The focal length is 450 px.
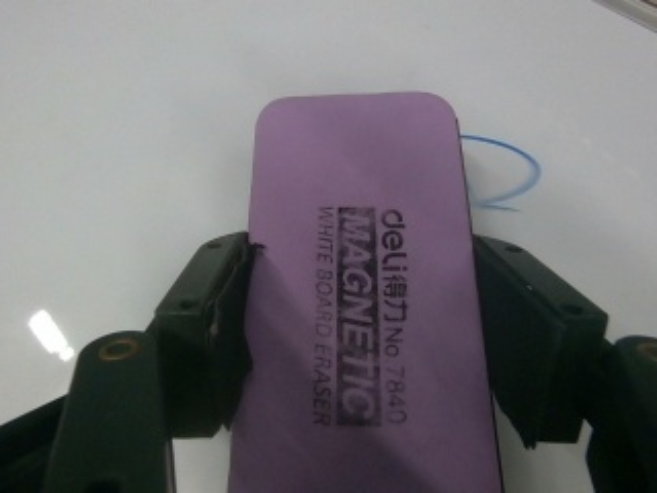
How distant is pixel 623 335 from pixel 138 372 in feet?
0.39

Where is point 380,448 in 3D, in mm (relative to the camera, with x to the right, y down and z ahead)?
(9, 34, 75)

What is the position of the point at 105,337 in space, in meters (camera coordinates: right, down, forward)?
(-0.035, 0.014, 0.068)

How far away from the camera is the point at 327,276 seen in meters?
0.09

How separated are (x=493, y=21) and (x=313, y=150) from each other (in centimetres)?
10.6

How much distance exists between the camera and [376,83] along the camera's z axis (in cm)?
15.1

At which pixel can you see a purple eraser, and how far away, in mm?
(362,298), 83 mm

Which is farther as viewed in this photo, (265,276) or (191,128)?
(191,128)

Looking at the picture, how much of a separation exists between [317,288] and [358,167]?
27 millimetres

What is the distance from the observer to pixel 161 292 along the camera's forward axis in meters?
0.13

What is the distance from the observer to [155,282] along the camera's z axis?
5.03 inches

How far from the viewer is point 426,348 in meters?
0.08

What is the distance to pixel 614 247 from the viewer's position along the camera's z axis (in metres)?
0.13

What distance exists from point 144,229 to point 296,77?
0.07 metres

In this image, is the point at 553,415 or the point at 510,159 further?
the point at 510,159

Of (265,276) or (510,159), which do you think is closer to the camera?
(265,276)

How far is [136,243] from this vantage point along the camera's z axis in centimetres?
13.3

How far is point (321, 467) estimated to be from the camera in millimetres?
74
